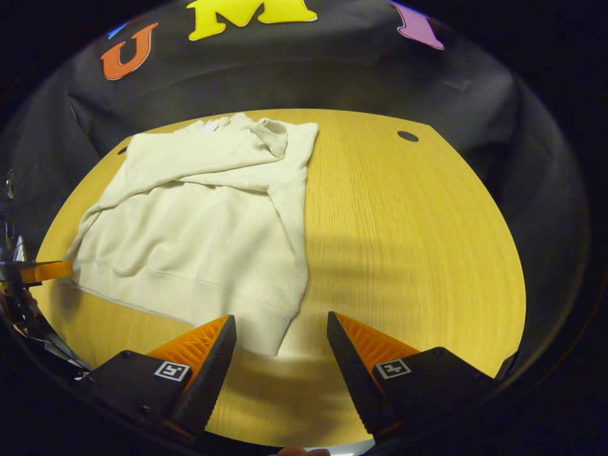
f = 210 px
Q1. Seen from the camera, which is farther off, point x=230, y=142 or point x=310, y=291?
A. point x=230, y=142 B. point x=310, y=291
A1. A

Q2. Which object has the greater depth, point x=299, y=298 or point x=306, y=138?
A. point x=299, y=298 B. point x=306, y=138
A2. B

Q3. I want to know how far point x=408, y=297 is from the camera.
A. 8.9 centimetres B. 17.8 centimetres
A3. B

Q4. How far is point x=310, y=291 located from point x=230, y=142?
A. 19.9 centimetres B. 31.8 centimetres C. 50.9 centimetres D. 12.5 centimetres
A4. B

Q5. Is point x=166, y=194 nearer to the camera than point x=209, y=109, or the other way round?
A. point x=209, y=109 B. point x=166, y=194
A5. B

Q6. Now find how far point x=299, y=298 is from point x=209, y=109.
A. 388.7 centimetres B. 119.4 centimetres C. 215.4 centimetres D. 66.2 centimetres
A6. D

